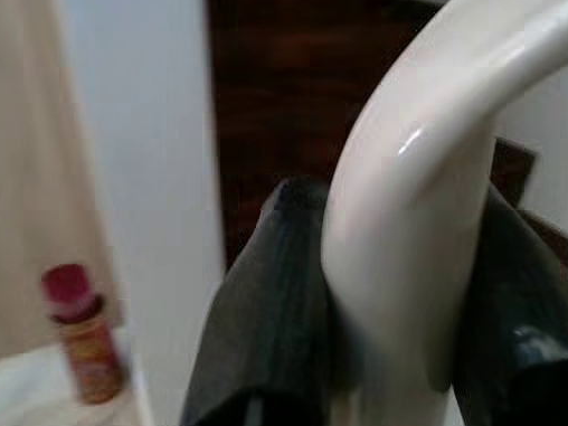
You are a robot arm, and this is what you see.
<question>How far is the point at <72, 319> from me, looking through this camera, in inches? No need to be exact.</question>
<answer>The point at <72, 319> has a depth from the camera of 35 inches.</answer>
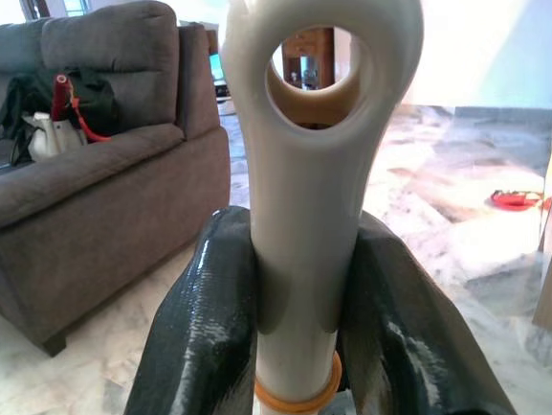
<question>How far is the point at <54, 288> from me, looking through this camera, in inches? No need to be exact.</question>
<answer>The point at <54, 288> has a depth from the camera of 38 inches.</answer>
